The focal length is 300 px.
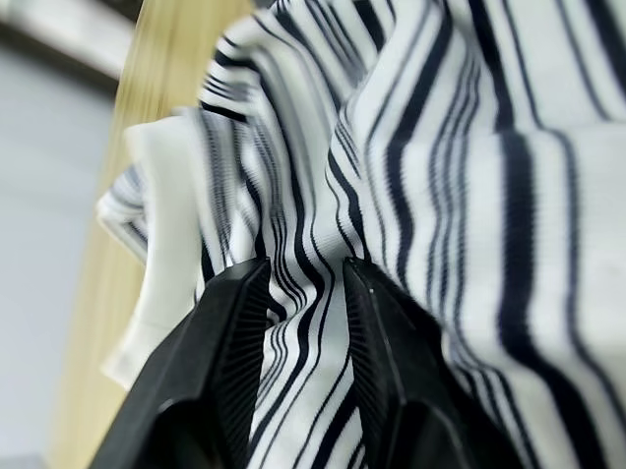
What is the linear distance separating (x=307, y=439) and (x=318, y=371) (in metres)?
0.021

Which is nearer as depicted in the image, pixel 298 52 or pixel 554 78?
pixel 554 78

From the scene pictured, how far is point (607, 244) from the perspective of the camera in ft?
0.168

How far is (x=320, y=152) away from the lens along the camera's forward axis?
11.1 centimetres

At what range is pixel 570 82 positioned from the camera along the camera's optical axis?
0.065 metres

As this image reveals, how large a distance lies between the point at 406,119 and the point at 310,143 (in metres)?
0.050

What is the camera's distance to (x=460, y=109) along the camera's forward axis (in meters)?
0.068

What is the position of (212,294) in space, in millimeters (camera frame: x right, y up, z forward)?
(-24, -15, 72)

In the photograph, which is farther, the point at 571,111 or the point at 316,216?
the point at 316,216

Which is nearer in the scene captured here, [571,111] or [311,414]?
[571,111]

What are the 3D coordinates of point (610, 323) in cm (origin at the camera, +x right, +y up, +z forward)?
(4.9, -1.5, 4.7)

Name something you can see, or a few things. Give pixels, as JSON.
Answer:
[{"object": "T-shirt", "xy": [470, 194]}]

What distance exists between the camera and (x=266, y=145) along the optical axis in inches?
4.61

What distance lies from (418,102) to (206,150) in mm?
93

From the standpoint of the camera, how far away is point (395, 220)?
0.068m

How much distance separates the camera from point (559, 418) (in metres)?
0.050

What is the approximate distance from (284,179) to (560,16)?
3.45 inches

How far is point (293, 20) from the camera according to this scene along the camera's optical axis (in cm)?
10.9
